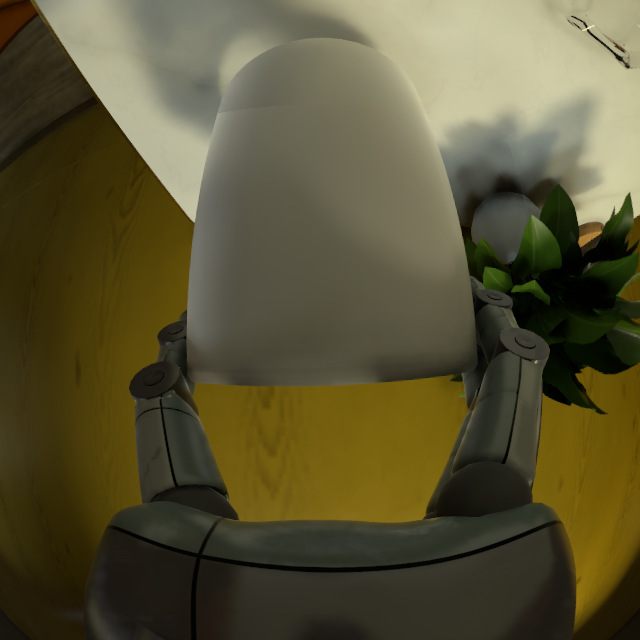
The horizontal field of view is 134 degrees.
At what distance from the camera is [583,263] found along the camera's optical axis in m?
0.18

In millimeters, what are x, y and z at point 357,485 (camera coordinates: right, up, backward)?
(51, -227, -328)

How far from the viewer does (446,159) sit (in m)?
0.25

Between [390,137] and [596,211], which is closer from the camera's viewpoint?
[390,137]

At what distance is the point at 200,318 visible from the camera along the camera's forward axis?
0.251 feet

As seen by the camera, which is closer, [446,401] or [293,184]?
[293,184]

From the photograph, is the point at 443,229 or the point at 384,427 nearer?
the point at 443,229

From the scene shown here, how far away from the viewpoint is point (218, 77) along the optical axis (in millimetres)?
147

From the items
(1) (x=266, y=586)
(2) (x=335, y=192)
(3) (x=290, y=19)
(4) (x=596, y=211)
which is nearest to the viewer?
(1) (x=266, y=586)

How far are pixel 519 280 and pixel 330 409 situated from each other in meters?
0.27

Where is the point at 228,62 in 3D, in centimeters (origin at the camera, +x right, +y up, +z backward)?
(-6.9, 19.5, -13.4)

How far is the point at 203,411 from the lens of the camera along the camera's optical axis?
13.70 inches

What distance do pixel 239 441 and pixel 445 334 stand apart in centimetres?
34.9

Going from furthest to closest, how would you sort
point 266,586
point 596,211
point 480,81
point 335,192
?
1. point 596,211
2. point 480,81
3. point 335,192
4. point 266,586

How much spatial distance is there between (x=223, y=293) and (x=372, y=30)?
0.686 ft

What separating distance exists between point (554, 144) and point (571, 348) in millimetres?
226

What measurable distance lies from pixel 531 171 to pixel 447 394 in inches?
12.74

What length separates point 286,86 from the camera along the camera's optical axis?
77mm

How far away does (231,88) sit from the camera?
0.321 ft

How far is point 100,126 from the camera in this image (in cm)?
49.1

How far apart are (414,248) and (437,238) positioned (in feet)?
0.04

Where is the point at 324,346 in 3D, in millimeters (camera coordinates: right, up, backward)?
(1, -6, -60)

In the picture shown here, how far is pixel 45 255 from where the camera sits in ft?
1.33
